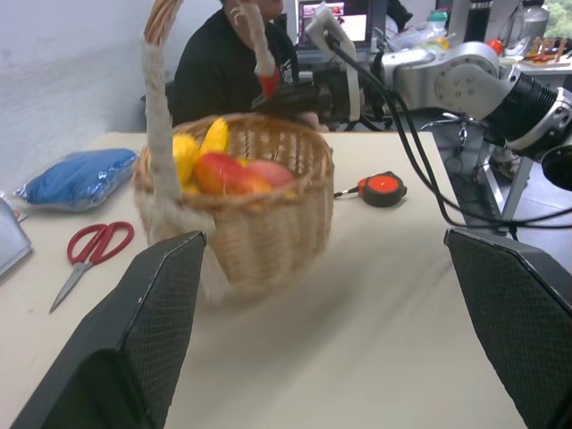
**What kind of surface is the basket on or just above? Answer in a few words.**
A pale tabletop

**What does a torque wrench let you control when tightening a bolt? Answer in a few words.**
The tightening torque applied

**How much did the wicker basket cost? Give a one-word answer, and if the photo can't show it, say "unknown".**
Unknown

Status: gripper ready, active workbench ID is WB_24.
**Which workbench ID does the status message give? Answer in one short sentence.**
The active workbench ID is WB_24.

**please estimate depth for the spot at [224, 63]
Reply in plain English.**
83.2 cm from the camera.

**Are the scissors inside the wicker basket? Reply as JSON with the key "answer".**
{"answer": "no"}

